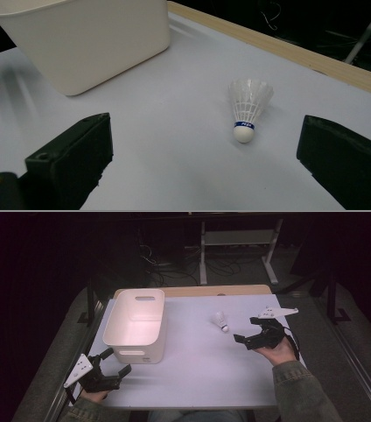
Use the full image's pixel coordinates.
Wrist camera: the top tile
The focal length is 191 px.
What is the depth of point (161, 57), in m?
0.398
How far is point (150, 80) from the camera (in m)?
0.349
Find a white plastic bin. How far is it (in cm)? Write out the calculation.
Pixel: (88, 35)
Edge pixels: (18, 47), (167, 47)
Size in the image = 167 − 18 = 149 px
True size ≈ 24.1 cm
Distance from the camera = focal length × true size ÷ size in the image = 191 × 24.1 ÷ 149 = 30.9 cm
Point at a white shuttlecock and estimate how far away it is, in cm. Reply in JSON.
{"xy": [248, 109], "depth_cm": 24.6}
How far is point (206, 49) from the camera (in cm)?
40.6
